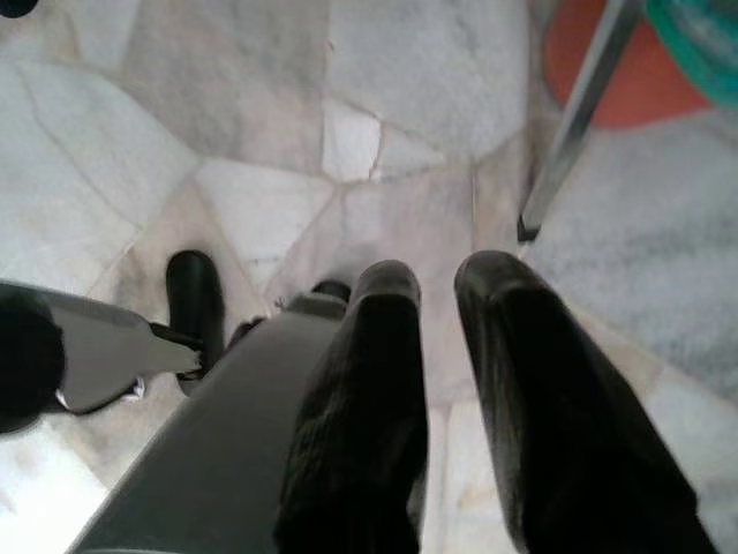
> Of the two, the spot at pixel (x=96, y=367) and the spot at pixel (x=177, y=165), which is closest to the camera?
The spot at pixel (x=96, y=367).
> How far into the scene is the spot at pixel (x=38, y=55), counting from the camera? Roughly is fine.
24 inches.
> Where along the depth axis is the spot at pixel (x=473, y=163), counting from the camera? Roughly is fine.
24 inches.
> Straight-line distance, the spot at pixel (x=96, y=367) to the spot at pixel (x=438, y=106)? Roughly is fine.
19 inches.
